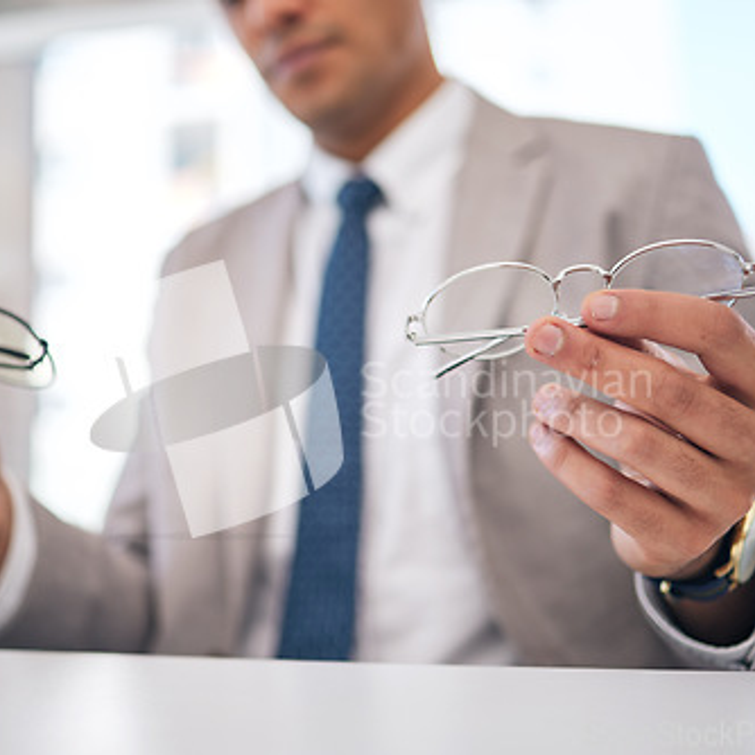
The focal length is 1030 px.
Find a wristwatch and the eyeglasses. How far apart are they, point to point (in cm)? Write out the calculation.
Wristwatch: pixel (729, 559), depth ~ 43.8 cm
Eyeglasses: pixel (532, 294), depth ~ 42.0 cm
Difference in the image plane ~ 14.1 cm
Depth difference = 43.8 - 42.0 = 1.8 cm
Total distance = sqrt(difference in the image plane**2 + depth difference**2) = sqrt(14.1**2 + 1.8**2) = 14.2 cm
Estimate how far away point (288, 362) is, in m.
0.48
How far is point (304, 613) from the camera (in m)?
0.54
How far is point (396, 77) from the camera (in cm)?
56.7
